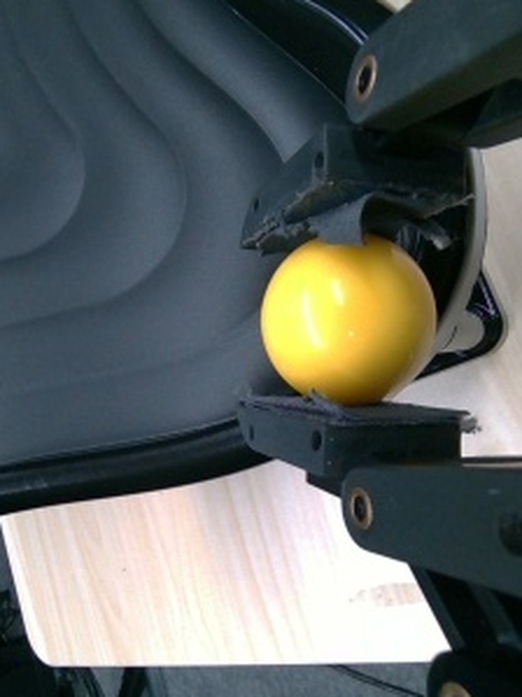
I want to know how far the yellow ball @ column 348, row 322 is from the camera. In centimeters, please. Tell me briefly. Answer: The depth is 8.5 cm.
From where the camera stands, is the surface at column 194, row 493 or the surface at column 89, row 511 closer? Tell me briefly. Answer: It's the surface at column 194, row 493.
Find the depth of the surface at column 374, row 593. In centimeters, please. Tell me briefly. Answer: It's roughly 23.2 cm from the lens.
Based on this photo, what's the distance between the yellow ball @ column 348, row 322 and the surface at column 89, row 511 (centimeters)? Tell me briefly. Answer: Best guess: 30.4 cm.
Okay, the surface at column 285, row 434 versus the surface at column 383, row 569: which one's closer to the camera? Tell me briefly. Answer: The surface at column 285, row 434 is nearer the lens.
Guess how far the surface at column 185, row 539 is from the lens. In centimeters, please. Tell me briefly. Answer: The depth is 29.2 cm.
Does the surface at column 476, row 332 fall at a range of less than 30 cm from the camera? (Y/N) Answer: Y
